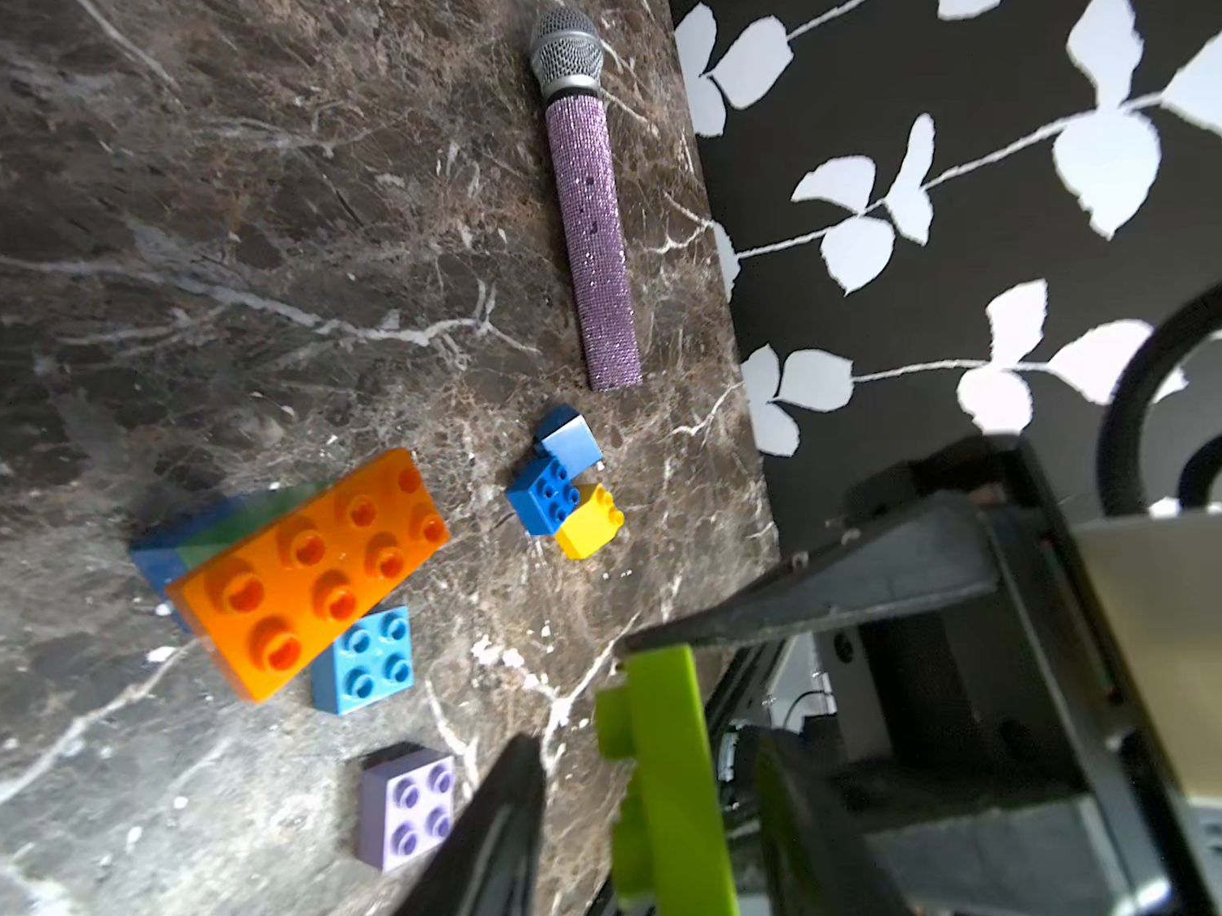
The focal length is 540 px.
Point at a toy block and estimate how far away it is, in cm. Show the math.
Position in the image: (281, 592)
Endpoints: (282, 516), (353, 621)
Apparent size = √((353 - 282)² + (621 - 516)²) = 127 px
True size ≈ 3.1 cm
Depth = focal length · true size / apparent size = 540 · 3.1 / 127 = 13.2 cm
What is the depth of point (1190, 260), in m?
0.50
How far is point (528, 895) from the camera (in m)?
0.09
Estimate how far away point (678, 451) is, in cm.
49.7
